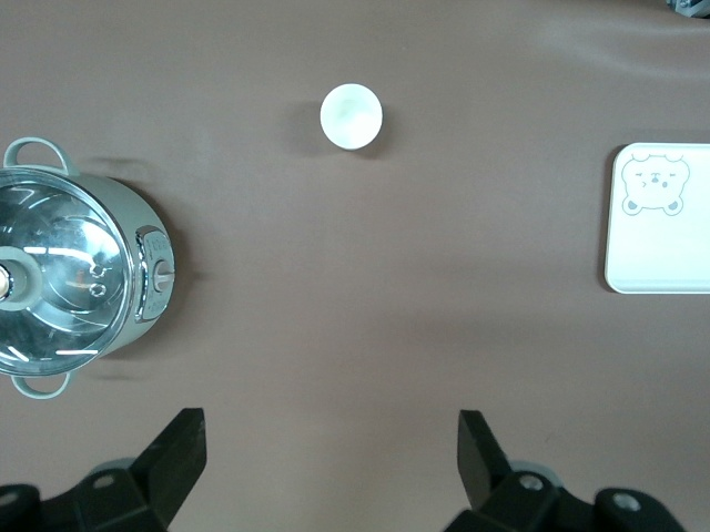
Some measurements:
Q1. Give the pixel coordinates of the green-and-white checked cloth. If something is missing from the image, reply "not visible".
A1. not visible

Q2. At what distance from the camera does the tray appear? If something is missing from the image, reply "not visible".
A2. 637 millimetres

